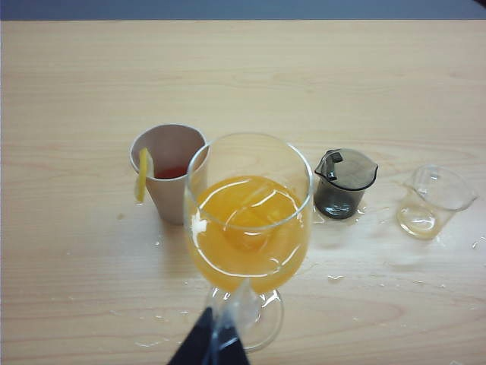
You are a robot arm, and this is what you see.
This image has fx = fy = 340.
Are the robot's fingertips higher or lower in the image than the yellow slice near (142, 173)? lower
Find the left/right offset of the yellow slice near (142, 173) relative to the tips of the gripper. left by 3in
